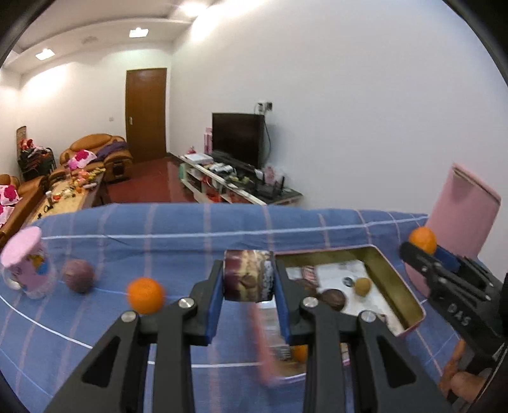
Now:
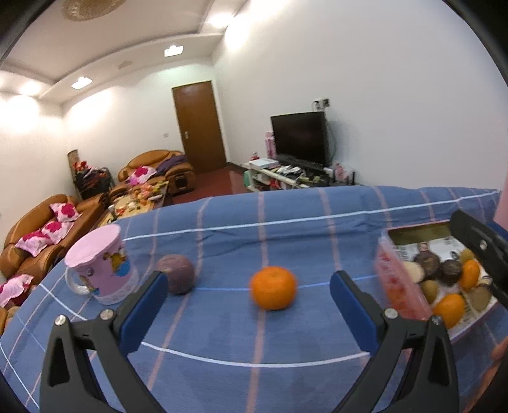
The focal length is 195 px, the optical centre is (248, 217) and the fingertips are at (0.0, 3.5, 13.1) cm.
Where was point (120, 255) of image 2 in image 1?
[40, 257]
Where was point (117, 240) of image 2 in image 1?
[37, 243]
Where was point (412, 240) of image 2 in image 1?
[297, 263]
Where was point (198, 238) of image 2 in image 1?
[101, 244]
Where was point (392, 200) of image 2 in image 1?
[280, 221]
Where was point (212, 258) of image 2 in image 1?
[109, 263]
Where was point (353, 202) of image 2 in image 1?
[236, 221]
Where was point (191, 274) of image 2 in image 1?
[90, 277]
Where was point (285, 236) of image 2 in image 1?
[166, 250]
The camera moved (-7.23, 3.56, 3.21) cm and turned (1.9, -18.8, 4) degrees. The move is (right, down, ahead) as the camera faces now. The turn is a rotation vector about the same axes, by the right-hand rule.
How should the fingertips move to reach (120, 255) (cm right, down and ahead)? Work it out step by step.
Same point in image 1: (40, 257)
Lens distortion: too large to triangulate
Estimated depth ≈ 21.6 cm
Right of the camera ≈ -17.2 cm
Down from the camera ≈ 5.2 cm
From the fingertips = (right, down, depth) - fingertips = (-17.2, 5.2, 21.6) - (0.0, 3.5, 13.1) = (-17.2, 1.7, 8.5) cm
Is that point where the fingertips would close? no
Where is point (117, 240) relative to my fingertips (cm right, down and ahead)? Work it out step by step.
Same point in image 1: (37, 243)
Lens distortion: too large to triangulate
Estimated depth ≈ 21.5 cm
Right of the camera ≈ -17.4 cm
Down from the camera ≈ 3.0 cm
From the fingertips = (right, down, depth) - fingertips = (-17.4, 3.0, 21.5) - (0.0, 3.5, 13.1) = (-17.4, -0.5, 8.4) cm
Is that point where the fingertips would close? no
